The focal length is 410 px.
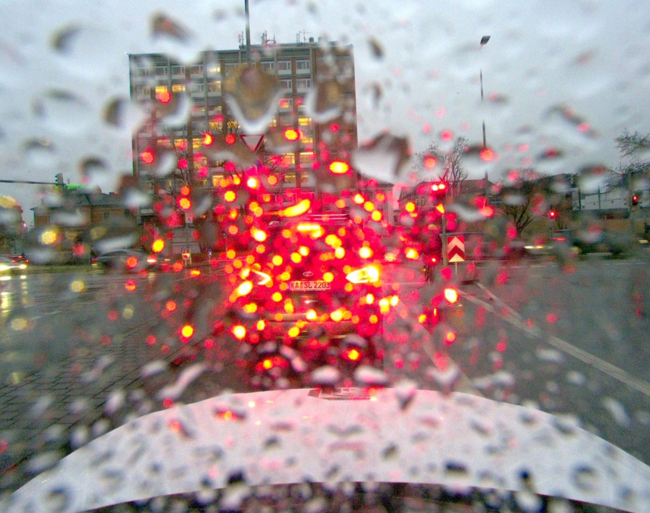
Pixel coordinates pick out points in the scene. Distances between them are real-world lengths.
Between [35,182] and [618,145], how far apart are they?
177 feet

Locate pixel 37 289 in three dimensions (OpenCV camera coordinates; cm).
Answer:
(-3606, 403, 5315)

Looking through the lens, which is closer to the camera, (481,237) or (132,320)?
(132,320)

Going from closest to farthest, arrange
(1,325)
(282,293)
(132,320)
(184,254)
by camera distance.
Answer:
(282,293)
(132,320)
(1,325)
(184,254)

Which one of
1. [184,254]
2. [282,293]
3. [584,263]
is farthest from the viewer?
[184,254]

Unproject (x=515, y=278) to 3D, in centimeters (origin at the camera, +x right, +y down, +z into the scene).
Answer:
(554, 64, 1183)

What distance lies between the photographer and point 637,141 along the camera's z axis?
43749 mm

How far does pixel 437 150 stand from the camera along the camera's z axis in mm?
12192

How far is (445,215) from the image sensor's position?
40.7 feet

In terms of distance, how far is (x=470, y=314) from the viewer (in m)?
12.1

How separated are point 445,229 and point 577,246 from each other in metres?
11.7

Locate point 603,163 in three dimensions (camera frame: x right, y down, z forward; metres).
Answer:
(31.66, -10.36, 45.27)

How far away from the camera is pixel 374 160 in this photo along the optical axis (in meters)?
15.6

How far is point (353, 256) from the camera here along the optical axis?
15.9 ft

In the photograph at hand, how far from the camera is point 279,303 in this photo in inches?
191

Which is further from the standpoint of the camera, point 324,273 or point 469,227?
point 469,227

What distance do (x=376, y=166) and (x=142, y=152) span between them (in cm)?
7471

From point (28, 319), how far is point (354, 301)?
7.89 metres

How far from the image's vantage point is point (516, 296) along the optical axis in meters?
11.8

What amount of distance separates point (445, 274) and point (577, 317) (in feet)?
17.4

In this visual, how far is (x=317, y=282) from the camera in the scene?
486cm

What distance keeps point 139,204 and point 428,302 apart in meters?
77.3

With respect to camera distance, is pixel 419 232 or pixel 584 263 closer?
pixel 419 232
